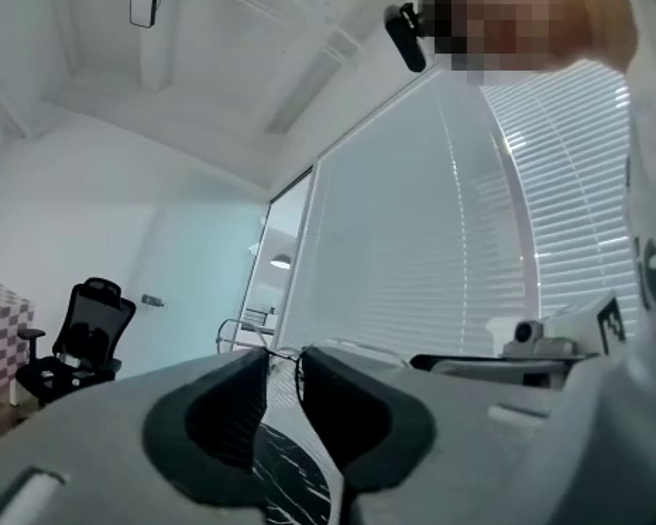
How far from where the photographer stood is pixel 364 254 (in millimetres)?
841

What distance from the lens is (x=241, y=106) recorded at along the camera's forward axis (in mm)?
1861

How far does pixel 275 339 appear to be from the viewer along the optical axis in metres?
1.153

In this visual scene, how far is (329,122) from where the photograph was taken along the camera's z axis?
140.6 centimetres

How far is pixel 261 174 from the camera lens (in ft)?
6.787

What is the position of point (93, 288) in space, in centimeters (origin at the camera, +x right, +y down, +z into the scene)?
(-154.0, 21.2, 90.7)

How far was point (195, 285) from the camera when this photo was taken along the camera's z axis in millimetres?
1593

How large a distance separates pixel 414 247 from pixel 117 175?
2.217 m

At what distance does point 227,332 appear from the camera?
172.5 cm

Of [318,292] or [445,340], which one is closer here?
[445,340]

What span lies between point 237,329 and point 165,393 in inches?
77.11

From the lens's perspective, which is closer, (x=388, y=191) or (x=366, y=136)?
(x=388, y=191)

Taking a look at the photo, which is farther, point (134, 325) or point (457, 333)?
point (134, 325)

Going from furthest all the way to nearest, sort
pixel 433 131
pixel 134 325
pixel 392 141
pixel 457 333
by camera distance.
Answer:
pixel 134 325 → pixel 392 141 → pixel 433 131 → pixel 457 333

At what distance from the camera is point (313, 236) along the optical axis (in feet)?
3.858

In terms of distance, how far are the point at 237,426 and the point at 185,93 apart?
2.802 metres

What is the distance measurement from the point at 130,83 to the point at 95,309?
2263 millimetres

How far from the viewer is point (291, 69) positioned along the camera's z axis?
1.475m

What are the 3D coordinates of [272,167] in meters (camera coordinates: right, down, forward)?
(-0.586, -1.062, 2.163)

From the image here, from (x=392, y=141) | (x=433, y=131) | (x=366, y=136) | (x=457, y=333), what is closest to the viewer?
(x=457, y=333)

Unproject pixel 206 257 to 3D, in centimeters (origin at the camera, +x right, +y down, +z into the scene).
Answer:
(-105.5, -3.4, 166.8)

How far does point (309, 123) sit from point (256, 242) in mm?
1244

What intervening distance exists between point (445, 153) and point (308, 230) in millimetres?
810
